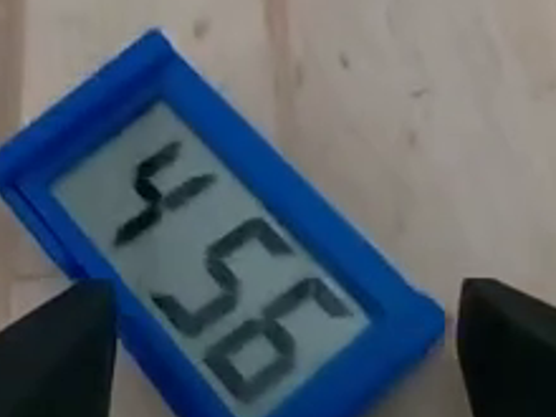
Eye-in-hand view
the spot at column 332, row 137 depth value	0.144 m
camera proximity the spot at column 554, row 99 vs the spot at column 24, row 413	the spot at column 24, row 413
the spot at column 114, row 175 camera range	0.127 m
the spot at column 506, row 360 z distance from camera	0.095 m
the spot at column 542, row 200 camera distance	0.136 m
